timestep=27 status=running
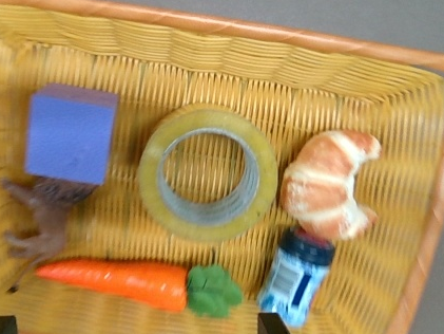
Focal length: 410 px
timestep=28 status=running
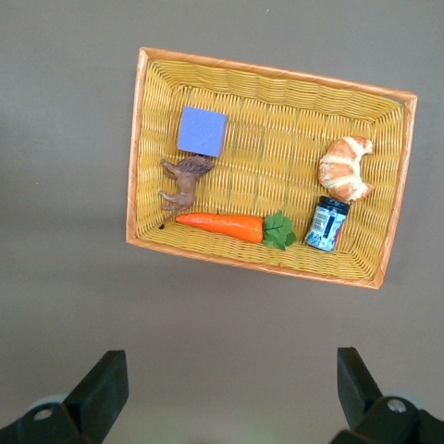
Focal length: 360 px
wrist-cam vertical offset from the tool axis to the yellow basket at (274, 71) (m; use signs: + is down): -0.23
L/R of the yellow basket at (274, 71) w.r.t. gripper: right
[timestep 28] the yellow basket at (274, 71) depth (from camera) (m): 0.48
